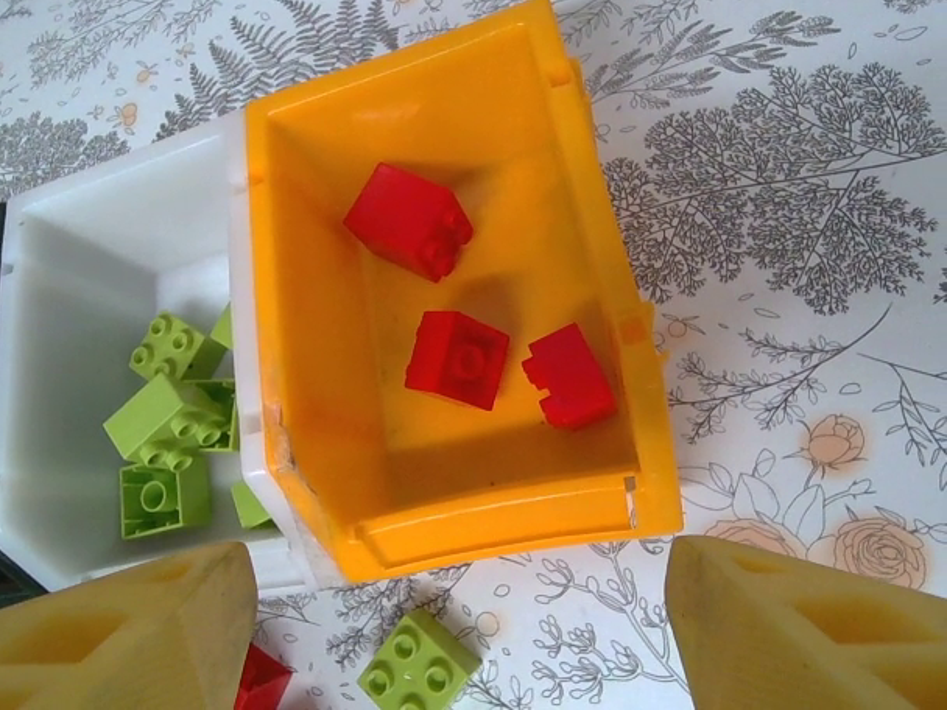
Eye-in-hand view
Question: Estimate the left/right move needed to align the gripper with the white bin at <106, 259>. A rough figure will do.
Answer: left: 17 cm

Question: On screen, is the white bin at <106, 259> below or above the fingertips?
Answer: above

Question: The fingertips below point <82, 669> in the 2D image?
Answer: no

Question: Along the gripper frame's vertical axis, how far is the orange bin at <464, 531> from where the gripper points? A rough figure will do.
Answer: down: 8 cm

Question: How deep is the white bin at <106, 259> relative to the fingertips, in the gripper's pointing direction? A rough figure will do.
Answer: 21 cm

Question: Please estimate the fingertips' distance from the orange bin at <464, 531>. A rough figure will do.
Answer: 12 cm

